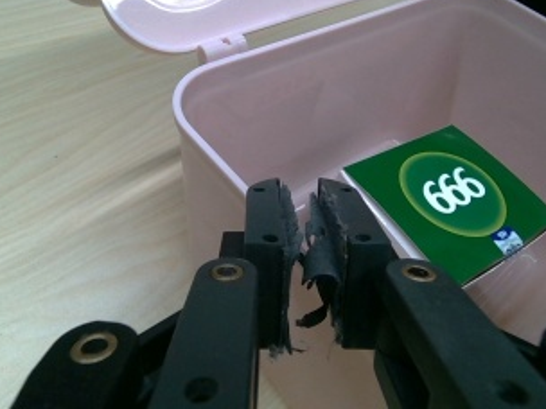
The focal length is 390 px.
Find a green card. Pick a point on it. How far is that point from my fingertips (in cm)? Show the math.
Where the fingertips would meet: at (299, 219), depth ~ 11.4 cm
Green card: at (466, 208), depth ~ 18.8 cm
Forward = object depth - fingertip depth = 18.8 - 11.4 = 7.4 cm
Right of the fingertips ~ 8.7 cm
Down from the fingertips ~ 0.0 cm
Straight-line distance = sqrt(forward**2 + right**2 + down**2) = sqrt(7.4**2 + 8.7**2 + 0.0**2) = 11.4 cm
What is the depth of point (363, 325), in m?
0.081
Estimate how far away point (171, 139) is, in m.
0.298
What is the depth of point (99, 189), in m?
0.262
